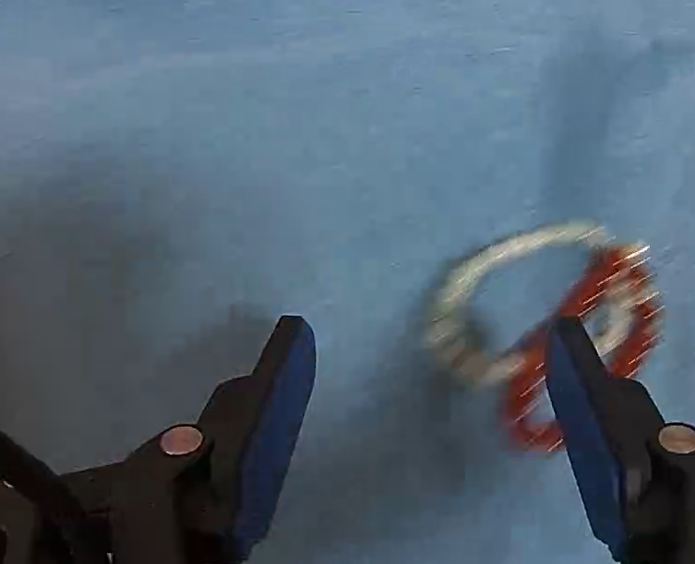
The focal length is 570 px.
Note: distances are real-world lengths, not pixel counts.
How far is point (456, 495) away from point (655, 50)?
0.186m

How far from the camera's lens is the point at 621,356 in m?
0.147

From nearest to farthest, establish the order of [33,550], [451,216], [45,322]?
[33,550], [45,322], [451,216]

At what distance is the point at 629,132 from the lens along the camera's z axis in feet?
0.572

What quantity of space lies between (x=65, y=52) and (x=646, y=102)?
0.204 meters

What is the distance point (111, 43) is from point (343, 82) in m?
0.077

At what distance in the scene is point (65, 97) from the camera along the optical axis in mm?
150

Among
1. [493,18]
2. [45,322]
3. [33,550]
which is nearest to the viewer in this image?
[33,550]

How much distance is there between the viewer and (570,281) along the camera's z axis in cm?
15.1

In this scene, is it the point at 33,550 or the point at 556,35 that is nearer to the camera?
the point at 33,550

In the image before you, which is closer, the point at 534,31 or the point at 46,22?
the point at 46,22

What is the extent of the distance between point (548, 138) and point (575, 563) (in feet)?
0.417

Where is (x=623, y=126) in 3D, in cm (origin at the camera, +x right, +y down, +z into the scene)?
(9.5, -5.2, 17.4)

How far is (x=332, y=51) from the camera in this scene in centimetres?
16.7

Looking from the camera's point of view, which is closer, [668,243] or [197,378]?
[197,378]

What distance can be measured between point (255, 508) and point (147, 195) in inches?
3.67

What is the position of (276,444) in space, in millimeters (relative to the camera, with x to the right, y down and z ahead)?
(-13, 28, 95)

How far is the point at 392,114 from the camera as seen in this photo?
162 millimetres

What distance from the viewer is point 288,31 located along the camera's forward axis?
16.8 cm

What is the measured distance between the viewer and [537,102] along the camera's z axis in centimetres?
17.1

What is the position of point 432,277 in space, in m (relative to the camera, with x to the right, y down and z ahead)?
(0.022, -0.001, 0.147)

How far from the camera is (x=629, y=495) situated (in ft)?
0.211
